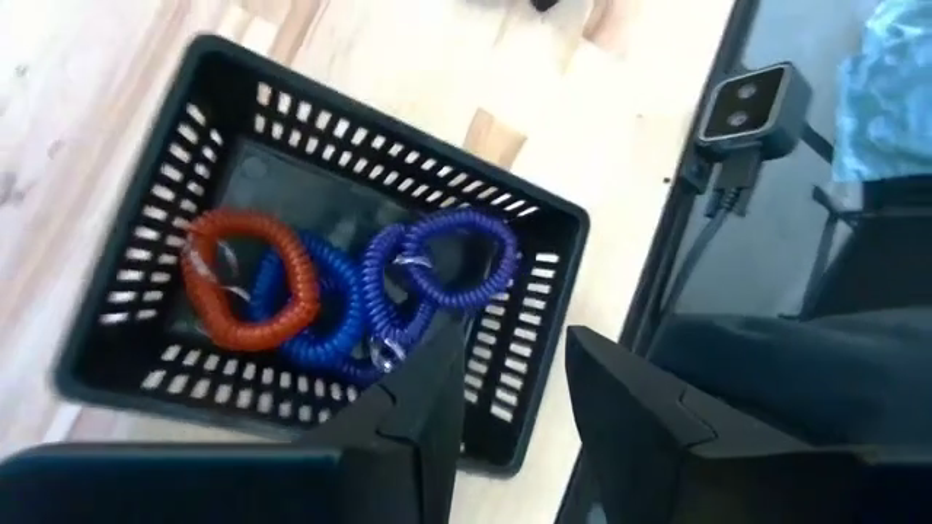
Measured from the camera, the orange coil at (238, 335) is 17.3 centimetres away.
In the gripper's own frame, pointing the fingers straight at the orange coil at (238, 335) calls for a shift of 9.5 centimetres left and 2.8 centimetres down.
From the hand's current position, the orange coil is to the left.
